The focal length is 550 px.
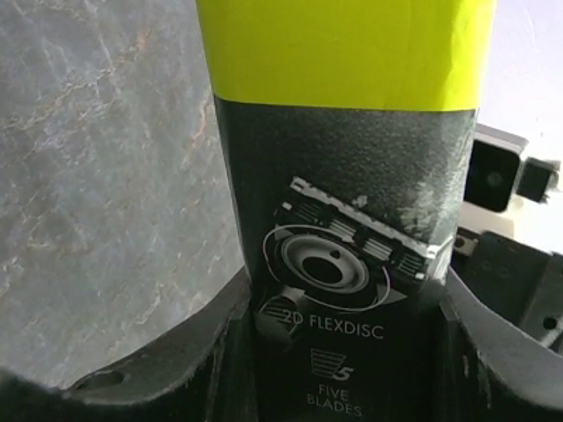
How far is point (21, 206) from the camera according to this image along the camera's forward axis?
0.301 m

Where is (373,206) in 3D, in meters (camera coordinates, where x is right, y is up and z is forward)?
(0.016, 0.001, 0.094)

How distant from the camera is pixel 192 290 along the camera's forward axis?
1.520ft

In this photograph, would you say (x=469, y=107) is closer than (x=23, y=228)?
Yes

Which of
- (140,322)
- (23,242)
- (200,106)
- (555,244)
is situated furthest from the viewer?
(555,244)

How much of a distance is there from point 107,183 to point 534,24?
1.823 feet

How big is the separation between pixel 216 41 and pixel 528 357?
7.0 cm

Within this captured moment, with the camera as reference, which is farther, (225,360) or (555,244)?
(555,244)

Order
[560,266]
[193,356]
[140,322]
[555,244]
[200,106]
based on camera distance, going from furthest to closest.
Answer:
1. [555,244]
2. [200,106]
3. [140,322]
4. [560,266]
5. [193,356]

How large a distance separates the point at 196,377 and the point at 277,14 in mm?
55

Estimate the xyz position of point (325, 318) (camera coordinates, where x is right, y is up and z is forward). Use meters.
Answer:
(0.009, -0.021, 0.105)

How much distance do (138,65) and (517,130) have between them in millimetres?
486

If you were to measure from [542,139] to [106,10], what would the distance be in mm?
543

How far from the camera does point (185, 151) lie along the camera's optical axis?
1.652 ft

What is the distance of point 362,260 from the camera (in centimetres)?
9.9

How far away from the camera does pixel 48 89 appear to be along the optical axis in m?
0.339

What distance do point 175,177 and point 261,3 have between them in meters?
0.398

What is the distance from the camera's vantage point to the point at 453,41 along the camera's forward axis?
0.081m

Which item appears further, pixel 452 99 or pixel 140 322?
pixel 140 322

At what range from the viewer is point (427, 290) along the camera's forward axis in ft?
0.332

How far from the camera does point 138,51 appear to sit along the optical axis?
45.4 centimetres

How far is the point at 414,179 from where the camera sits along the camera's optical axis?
9.1cm

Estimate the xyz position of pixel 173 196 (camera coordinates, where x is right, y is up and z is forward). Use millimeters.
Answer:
(-86, 12, 465)
